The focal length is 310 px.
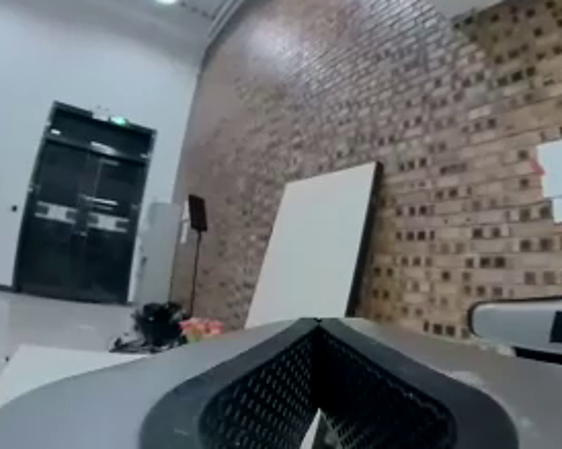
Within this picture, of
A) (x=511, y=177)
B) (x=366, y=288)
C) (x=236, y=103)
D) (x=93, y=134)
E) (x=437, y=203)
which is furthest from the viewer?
(x=93, y=134)

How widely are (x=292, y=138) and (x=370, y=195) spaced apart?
3.788ft

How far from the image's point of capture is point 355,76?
1941 millimetres

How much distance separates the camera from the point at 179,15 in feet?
18.334

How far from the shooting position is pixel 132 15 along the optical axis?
16.791 ft

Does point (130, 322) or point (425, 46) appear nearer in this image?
point (425, 46)

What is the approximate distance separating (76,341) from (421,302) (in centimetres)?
360.9

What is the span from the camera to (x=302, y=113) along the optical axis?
2.450 meters

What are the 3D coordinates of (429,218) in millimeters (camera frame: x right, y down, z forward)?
(710, -14, 1390)

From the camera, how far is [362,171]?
5.647 ft

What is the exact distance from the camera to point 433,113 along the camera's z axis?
140.7 centimetres

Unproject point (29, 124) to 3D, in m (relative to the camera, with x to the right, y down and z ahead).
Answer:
(-4.402, -1.546, 4.447)

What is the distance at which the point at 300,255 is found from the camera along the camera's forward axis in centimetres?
194.1

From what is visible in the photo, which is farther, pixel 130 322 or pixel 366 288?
pixel 130 322

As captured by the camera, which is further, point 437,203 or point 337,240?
point 337,240

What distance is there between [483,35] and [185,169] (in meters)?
5.005

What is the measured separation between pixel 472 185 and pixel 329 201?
2.835ft

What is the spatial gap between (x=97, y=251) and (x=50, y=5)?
476.7 cm

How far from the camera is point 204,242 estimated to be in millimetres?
3919

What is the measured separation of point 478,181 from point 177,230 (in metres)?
4.644

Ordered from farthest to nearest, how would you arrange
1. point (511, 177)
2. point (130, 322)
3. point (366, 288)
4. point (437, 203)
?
point (130, 322) → point (366, 288) → point (437, 203) → point (511, 177)

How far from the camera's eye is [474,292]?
117.0 cm

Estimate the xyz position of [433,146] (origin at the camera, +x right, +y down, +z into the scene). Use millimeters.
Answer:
(764, -375, 1396)
